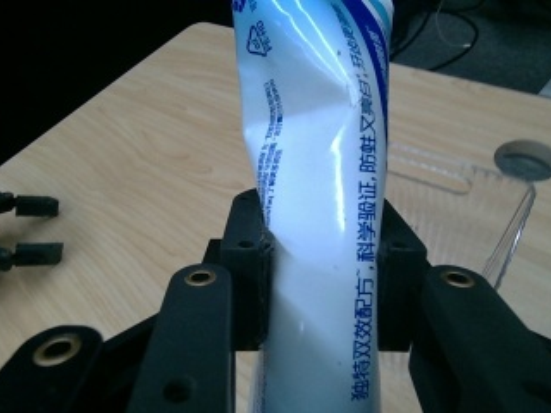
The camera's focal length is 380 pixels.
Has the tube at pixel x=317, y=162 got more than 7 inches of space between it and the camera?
Nope

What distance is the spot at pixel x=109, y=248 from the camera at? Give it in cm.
37.3 centimetres

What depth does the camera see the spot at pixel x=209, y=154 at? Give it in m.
0.422 metres

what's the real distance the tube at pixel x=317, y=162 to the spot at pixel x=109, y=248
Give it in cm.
34.5 centimetres

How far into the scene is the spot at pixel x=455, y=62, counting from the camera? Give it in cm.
139.7 centimetres

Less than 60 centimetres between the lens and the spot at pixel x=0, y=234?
Yep

